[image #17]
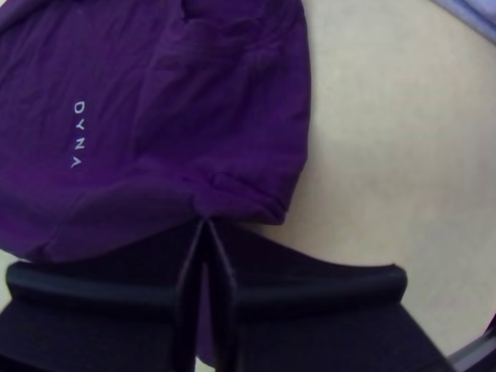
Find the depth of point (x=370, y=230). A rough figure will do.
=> I'd say 16 centimetres.
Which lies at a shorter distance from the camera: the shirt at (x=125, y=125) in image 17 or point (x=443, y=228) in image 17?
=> Point (x=443, y=228) in image 17 is closest.
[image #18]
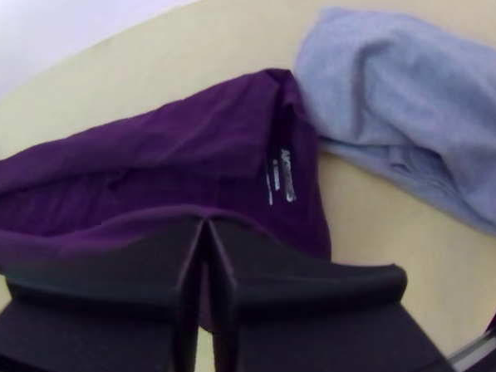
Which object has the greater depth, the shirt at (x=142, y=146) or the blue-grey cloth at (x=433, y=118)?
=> The shirt is further.
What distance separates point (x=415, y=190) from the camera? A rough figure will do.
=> Somewhere near 21 centimetres.
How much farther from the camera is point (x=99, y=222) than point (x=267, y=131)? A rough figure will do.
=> About 5 centimetres further away.
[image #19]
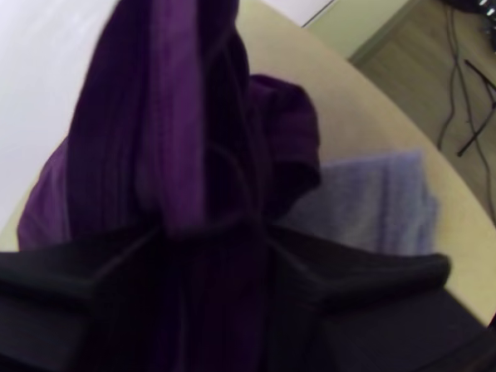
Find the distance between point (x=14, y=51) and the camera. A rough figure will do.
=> Looks like 26 centimetres.
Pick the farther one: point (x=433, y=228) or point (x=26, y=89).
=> It would be point (x=26, y=89).
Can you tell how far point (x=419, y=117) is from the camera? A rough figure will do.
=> 97 centimetres.
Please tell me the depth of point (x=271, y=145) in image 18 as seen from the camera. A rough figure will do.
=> 24 centimetres.
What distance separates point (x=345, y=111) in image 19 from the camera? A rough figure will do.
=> The depth is 20 centimetres.
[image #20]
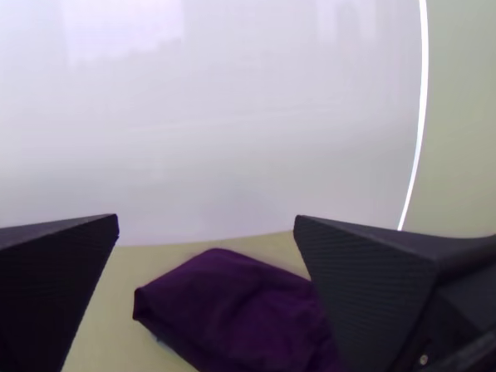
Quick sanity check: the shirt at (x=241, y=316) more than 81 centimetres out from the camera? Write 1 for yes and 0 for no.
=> 0
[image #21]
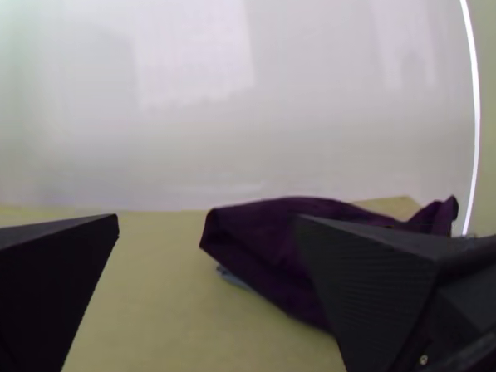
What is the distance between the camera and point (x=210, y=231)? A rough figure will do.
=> That's 37 centimetres.
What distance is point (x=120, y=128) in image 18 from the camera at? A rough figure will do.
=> Around 27 centimetres.
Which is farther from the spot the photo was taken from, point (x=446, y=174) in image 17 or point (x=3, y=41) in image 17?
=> The more distant is point (x=3, y=41) in image 17.
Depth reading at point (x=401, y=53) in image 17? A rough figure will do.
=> The camera is 15 centimetres from point (x=401, y=53) in image 17.
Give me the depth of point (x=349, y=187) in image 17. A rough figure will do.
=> About 16 centimetres.
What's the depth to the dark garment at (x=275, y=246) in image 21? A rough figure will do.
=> Close to 33 centimetres.
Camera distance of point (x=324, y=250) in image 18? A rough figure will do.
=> Around 22 centimetres.
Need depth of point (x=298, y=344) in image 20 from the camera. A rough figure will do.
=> Roughly 31 centimetres from the viewpoint.
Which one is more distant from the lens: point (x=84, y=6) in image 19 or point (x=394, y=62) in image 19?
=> Looks like point (x=394, y=62) in image 19.
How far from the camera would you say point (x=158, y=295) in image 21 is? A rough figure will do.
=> About 33 centimetres.
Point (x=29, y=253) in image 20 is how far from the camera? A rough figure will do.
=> 5 centimetres or so.
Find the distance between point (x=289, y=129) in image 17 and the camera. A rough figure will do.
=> Somewhere near 16 centimetres.
